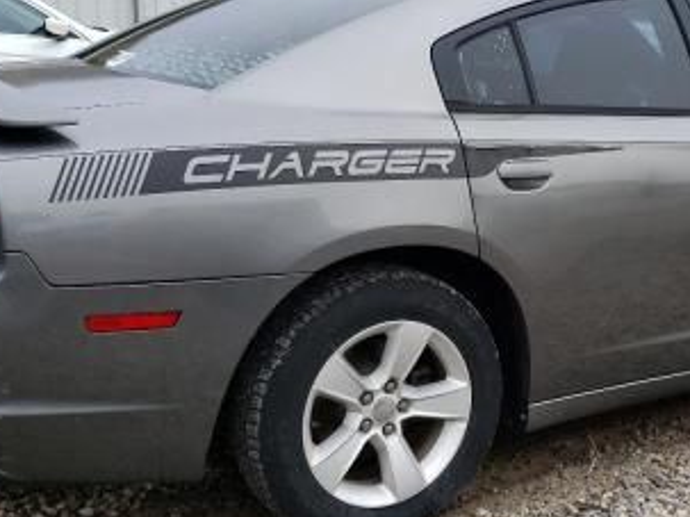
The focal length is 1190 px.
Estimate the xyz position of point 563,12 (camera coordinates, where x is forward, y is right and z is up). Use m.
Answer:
(3.38, 0.63, 0.71)

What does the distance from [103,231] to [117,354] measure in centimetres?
28

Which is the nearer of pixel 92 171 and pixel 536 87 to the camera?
pixel 92 171

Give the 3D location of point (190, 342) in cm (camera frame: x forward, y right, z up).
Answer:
(276, -35, -19)

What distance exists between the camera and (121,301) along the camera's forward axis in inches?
106

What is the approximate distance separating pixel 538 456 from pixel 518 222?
95 centimetres

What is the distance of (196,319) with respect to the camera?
2.75 m

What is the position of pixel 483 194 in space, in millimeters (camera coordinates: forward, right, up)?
(3058, 360, 165)

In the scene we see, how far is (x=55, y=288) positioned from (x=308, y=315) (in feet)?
1.92

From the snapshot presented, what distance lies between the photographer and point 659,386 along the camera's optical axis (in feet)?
11.6

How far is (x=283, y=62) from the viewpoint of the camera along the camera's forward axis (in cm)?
306

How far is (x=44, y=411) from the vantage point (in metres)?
2.71

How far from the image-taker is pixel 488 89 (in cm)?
319

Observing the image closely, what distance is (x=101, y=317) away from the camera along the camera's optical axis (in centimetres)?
267

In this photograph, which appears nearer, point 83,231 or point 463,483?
point 83,231

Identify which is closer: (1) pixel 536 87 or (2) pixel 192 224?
(2) pixel 192 224

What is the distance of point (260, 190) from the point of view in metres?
2.79

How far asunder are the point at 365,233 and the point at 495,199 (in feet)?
1.31

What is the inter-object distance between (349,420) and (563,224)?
778mm

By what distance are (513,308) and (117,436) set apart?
1.09 meters

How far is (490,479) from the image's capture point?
140 inches
